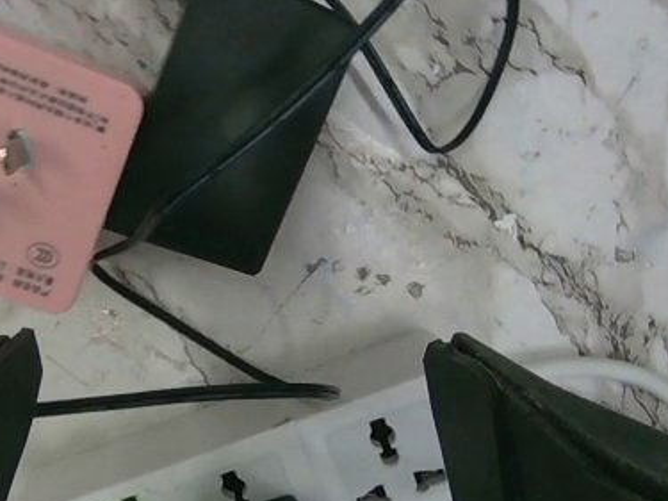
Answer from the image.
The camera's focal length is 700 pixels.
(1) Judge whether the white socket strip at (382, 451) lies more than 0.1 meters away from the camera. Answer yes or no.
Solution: Yes.
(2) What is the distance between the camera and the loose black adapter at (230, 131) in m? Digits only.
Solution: 0.174
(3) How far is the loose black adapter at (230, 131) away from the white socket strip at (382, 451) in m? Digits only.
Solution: 0.114
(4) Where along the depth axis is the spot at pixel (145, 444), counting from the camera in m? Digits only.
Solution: 0.230
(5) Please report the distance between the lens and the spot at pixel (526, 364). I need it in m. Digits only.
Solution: 0.251
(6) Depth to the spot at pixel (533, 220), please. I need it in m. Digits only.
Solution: 0.242
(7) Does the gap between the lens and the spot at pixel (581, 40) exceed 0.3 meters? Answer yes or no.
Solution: No.
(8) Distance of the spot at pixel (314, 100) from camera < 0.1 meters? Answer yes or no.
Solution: No.
